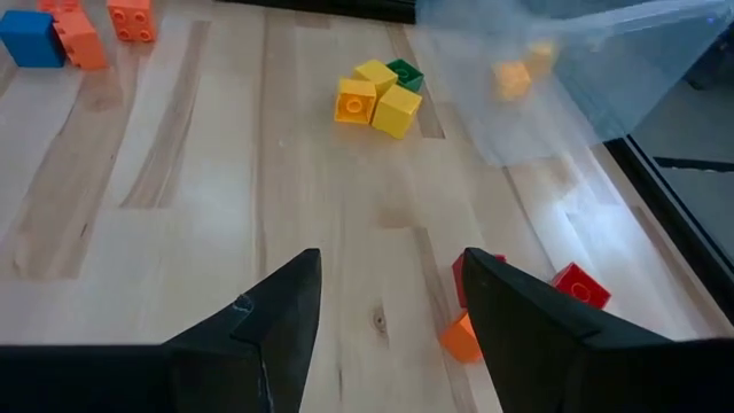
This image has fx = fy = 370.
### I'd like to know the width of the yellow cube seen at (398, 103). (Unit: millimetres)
Approximately 32 mm.

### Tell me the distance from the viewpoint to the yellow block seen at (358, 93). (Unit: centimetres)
Its depth is about 31.2 cm.

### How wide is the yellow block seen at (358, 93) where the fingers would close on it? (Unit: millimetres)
31 mm

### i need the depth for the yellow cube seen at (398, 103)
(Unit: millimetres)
317 mm, roughly.

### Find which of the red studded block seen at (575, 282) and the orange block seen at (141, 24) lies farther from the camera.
The orange block, it's more distant.

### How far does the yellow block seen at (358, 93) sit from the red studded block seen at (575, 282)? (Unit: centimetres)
Just about 21.6 cm.

